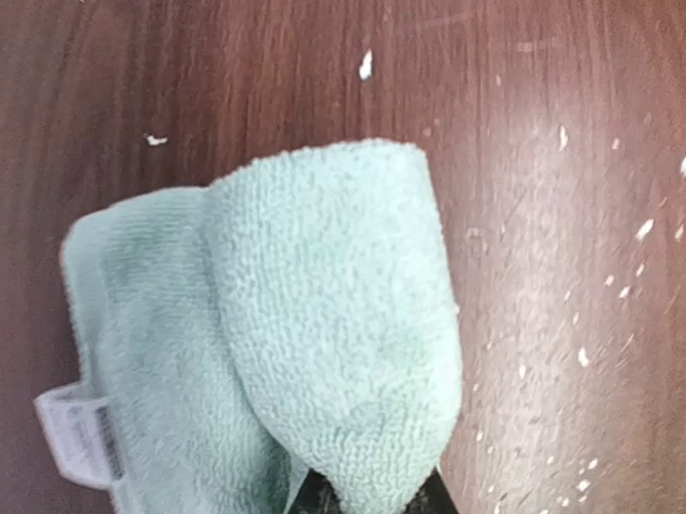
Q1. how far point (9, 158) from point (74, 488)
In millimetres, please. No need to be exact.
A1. Looks like 124 mm.

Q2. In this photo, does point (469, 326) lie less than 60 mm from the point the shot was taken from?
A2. No.

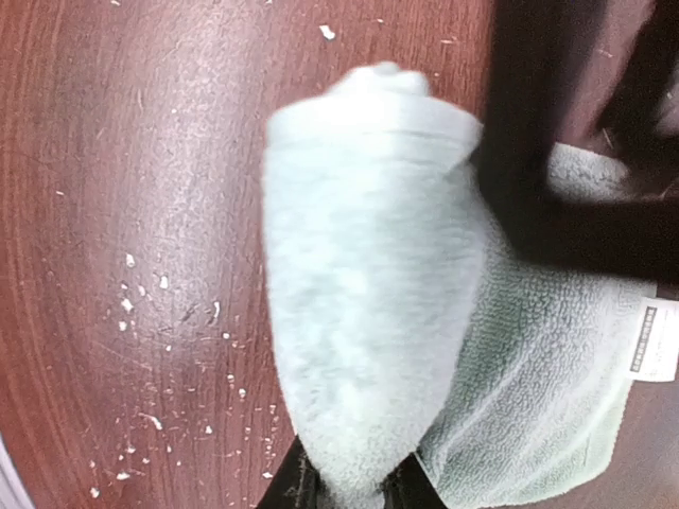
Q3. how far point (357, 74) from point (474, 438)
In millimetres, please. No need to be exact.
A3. Looks like 118 mm.

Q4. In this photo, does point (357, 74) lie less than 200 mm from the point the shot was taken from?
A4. Yes.

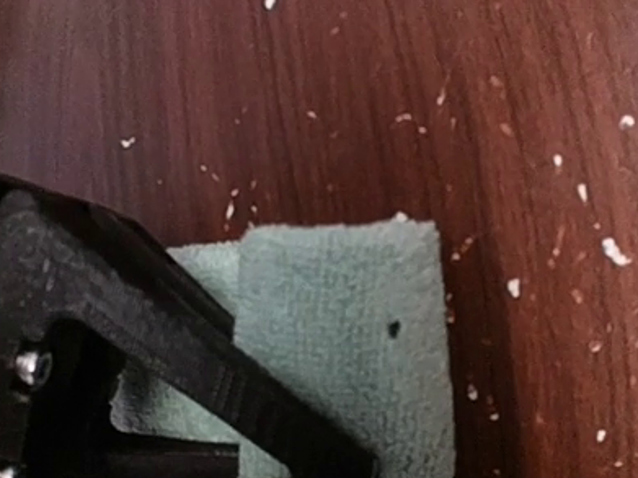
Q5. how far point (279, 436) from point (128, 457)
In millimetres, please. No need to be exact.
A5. Looks like 46 mm.

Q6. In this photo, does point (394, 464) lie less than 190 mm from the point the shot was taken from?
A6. Yes.

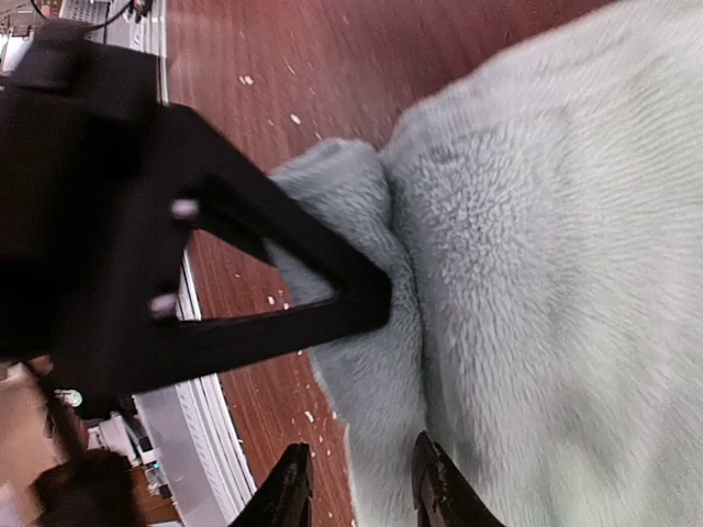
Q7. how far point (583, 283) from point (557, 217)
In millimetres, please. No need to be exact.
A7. Looks like 18 mm.

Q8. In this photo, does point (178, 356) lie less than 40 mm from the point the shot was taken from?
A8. No.

